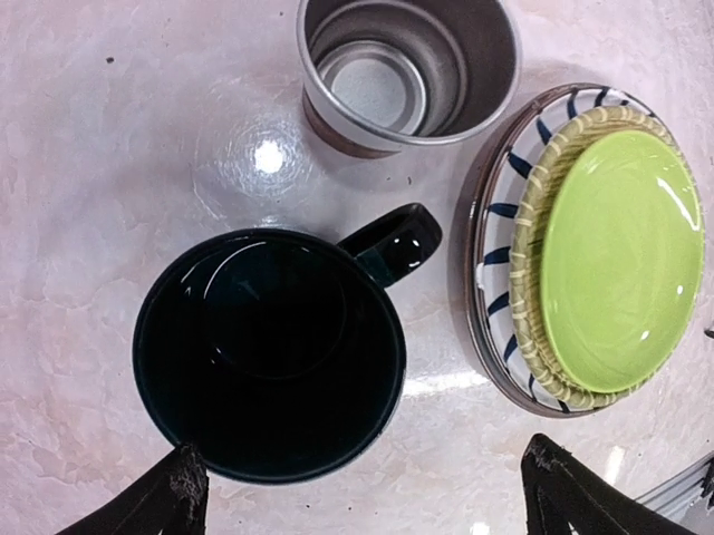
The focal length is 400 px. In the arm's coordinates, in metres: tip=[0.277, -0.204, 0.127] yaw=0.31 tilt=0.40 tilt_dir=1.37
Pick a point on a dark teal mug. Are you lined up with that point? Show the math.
Dark teal mug: pixel (268, 358)
Spot straight below the gripper: (318, 344)
Offset right in the picture ≈ -0.027 m
Offset up in the picture ≈ -0.006 m
Picture right, in the arm's axes = (cos(yaw), sin(yaw)) = (cos(0.31), sin(0.31)) = (0.952, 0.305)
Picture up, in the arm's axes = (-sin(yaw), cos(yaw)) = (-0.305, 0.952)
Move = offset right · picture right + offset up · picture up = -0.027 · (0.952, 0.305) + (-0.006) · (-0.305, 0.952) = (-0.024, -0.014) m
New position = tip + move = (0.277, -0.204) + (-0.024, -0.014) = (0.253, -0.218) m
Length of the move = √((-0.024)² + (-0.014)²) = 0.028 m
Lined up (within 0.02 m)? 0.028 ≥ 0.02, so no
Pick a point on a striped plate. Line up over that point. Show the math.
Striped plate: pixel (502, 224)
Spot straight below the gripper: (318, 344)
Offset right in the picture ≈ 0.084 m
Offset up in the picture ≈ 0.060 m
Picture right, in the arm's axes = (cos(yaw), sin(yaw)) = (cos(0.31), sin(0.31)) = (0.952, 0.305)
Picture up, in the arm's axes = (-sin(yaw), cos(yaw)) = (-0.305, 0.952)
Move = offset right · picture right + offset up · picture up = 0.084 · (0.952, 0.305) + 0.060 · (-0.305, 0.952) = (0.062, 0.083) m
New position = tip + move = (0.277, -0.204) + (0.062, 0.083) = (0.339, -0.121) m
Length of the move = √(0.062² + 0.083²) = 0.104 m
Lined up already (within 0.02 m)? 0.104 ≥ 0.02, so no
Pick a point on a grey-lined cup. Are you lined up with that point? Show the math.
Grey-lined cup: pixel (407, 73)
Spot straight below the gripper: (318, 344)
Offset right in the picture ≈ 0.051 m
Offset up in the picture ≈ 0.142 m
Picture right, in the arm's axes = (cos(yaw), sin(yaw)) = (cos(0.31), sin(0.31)) = (0.952, 0.305)
Picture up, in the arm's axes = (-sin(yaw), cos(yaw)) = (-0.305, 0.952)
Move = offset right · picture right + offset up · picture up = 0.051 · (0.952, 0.305) + 0.142 · (-0.305, 0.952) = (0.005, 0.151) m
New position = tip + move = (0.277, -0.204) + (0.005, 0.151) = (0.282, -0.053) m
Length of the move = √(0.005² + 0.151²) = 0.151 m
Lined up (within 0.02 m)? 0.151 ≥ 0.02, so no
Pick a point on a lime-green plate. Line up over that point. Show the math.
Lime-green plate: pixel (619, 261)
Spot straight below the gripper: (318, 344)
Offset right in the picture ≈ 0.166 m
Offset up in the picture ≈ 0.040 m
Picture right, in the arm's axes = (cos(yaw), sin(yaw)) = (cos(0.31), sin(0.31)) = (0.952, 0.305)
Picture up, in the arm's axes = (-sin(yaw), cos(yaw)) = (-0.305, 0.952)
Move = offset right · picture right + offset up · picture up = 0.166 · (0.952, 0.305) + 0.040 · (-0.305, 0.952) = (0.146, 0.089) m
New position = tip + move = (0.277, -0.204) + (0.146, 0.089) = (0.423, -0.115) m
Length of the move = √(0.146² + 0.089²) = 0.171 m
Lined up already (within 0.02 m)? 0.171 ≥ 0.02, so no
